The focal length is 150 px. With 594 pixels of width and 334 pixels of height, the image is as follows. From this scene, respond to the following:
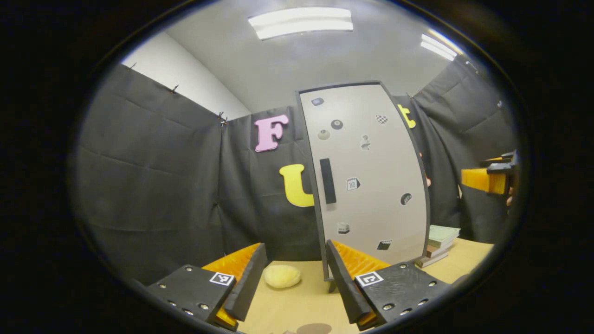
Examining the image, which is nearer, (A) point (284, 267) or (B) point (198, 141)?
(A) point (284, 267)

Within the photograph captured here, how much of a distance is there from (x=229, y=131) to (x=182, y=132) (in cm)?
44.5

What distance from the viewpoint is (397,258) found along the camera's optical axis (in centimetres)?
29.4

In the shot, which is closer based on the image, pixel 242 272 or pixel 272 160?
pixel 242 272

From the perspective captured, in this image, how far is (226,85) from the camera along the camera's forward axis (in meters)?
1.835

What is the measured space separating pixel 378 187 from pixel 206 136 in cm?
120.5

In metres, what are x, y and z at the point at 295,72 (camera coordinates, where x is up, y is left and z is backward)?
(1.658, 0.024, -1.781)

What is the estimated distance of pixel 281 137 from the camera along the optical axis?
3.487 feet

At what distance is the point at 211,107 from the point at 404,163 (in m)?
1.994

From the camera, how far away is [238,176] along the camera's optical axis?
3.233 ft

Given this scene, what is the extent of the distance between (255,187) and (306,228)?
0.444m

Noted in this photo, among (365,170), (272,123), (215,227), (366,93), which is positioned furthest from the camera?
(272,123)

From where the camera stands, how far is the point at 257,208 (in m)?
0.883

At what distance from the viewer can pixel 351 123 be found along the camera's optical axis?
438mm

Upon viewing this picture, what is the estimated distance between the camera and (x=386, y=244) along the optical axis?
0.324 metres

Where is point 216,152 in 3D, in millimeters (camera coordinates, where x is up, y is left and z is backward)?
(144, 662, -1068)

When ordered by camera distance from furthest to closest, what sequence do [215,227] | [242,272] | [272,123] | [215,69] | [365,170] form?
1. [215,69]
2. [272,123]
3. [215,227]
4. [365,170]
5. [242,272]

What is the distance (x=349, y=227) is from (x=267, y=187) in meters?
0.652

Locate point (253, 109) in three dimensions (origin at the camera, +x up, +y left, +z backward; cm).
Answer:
(133.0, 86.5, -263.0)

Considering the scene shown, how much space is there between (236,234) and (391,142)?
104.3cm

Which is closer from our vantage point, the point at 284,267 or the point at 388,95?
the point at 388,95

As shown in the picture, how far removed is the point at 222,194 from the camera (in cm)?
94.1

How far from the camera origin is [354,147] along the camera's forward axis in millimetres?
417
